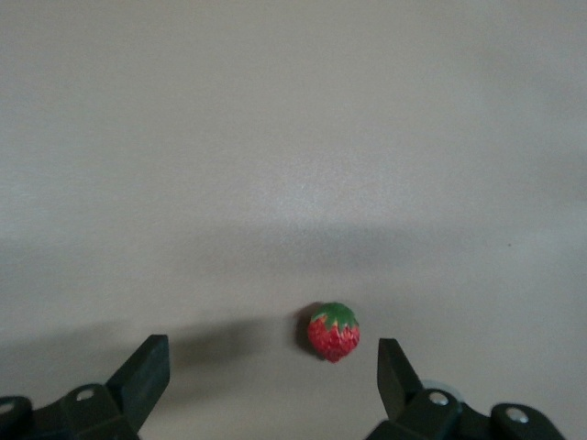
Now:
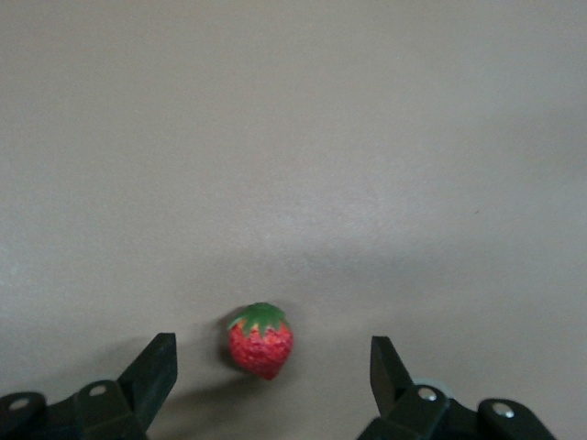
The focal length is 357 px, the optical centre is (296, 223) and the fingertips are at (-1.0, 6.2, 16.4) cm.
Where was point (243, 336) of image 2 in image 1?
[324, 329]
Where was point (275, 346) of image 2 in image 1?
[348, 340]
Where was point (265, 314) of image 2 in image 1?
[343, 314]
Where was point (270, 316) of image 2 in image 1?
[346, 316]
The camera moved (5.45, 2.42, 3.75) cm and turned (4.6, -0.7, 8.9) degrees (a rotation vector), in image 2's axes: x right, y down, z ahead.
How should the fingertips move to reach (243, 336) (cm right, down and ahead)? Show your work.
Same point in image 1: (324, 329)
Lens distortion: small
With the camera's turn undone = (324, 329) rotated by (-4.6, 0.7, -8.9) degrees = (348, 355)
Parallax in x = 348 - 243 = 105 px
Pixels from centre = 348 - 296 = 52 px
Depth = (focal length * move right - pixels from centre * move ahead) / parallax = (357 * 5.45 - 52 * 3.75) / 105 = (1945.65 - 195) / 105 = 1750.65 / 105 = 16.7 cm
Right of the camera = (x - centre x) * depth / focal length = (243 - 296) * 16.7 / 357 = -2.5 cm
Down from the camera = (y - centre y) * depth / focal length = (336 - 223) * 16.7 / 357 = 5.3 cm
Offset = (right, down, depth) - fingertips = (-2.5, 5.3, 16.7) - (-1.0, 6.2, 16.4) = (-1.5, -0.9, 0.3) cm
Between the fingers? yes
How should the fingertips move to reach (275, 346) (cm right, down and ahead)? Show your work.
Same point in image 1: (348, 340)
Lens distortion: small
With the camera's turn undone = (348, 340) rotated by (-4.6, 0.7, -8.9) degrees = (374, 363)
Parallax in x = 374 - 275 = 99 px
Pixels from centre = 374 - 296 = 78 px
Depth = (focal length * move right - pixels from centre * move ahead) / parallax = (357 * 5.45 - 78 * 3.75) / 99 = (1945.65 - 292.5) / 99 = 1653.15 / 99 = 16.7 cm
Right of the camera = (x - centre x) * depth / focal length = (275 - 296) * 16.7 / 357 = -1.0 cm
Down from the camera = (y - centre y) * depth / focal length = (346 - 223) * 16.7 / 357 = 5.8 cm
Offset = (right, down, depth) - fingertips = (-1.0, 5.8, 16.7) - (-1.0, 6.2, 16.4) = (0.0, -0.4, 0.3) cm
Between the fingers? yes
